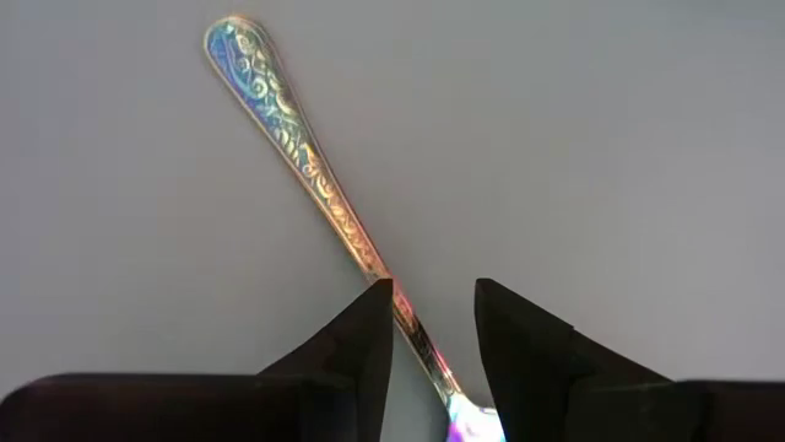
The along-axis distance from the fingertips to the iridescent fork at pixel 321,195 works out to 0.6 in.
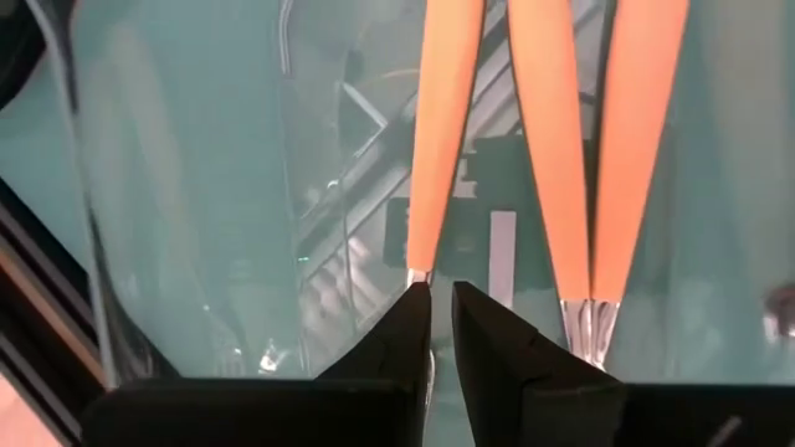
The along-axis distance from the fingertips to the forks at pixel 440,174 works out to 1.9 in.
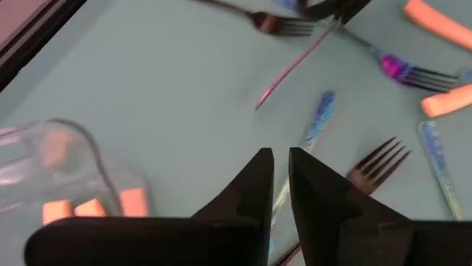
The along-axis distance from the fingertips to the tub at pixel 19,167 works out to 5.1 in.
